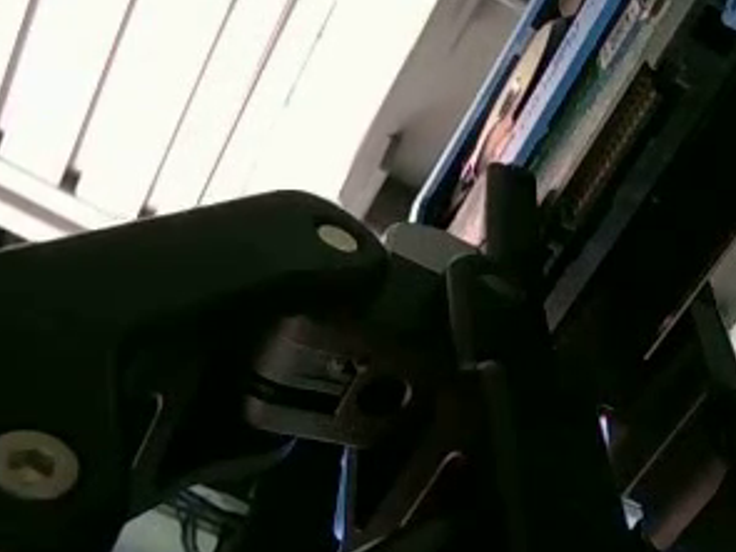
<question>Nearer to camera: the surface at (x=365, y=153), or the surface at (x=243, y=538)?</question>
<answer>surface at (x=365, y=153)</answer>
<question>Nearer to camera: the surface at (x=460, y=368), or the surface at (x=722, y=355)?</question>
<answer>surface at (x=460, y=368)</answer>
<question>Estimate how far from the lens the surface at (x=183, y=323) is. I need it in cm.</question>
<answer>9.5</answer>
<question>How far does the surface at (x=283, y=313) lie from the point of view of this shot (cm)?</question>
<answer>10.5</answer>
